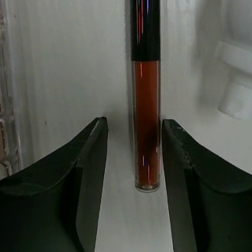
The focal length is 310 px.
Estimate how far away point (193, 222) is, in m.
0.072
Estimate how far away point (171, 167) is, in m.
0.115
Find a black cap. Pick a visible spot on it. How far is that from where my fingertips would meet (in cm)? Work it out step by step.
Where the fingertips would meet: at (133, 124), depth ≈ 14.9 cm
Black cap: at (146, 16), depth ≈ 13.1 cm
Forward = object depth - fingertip depth = 13.1 - 14.9 = -1.8 cm
Right of the fingertips ≈ 0.5 cm
Down from the fingertips ≈ -4.8 cm
Total distance = √(forward² + right² + down²) = √((-1.8)² + 0.5² + (-4.8)²) = 5.2 cm
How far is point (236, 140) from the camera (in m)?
0.160
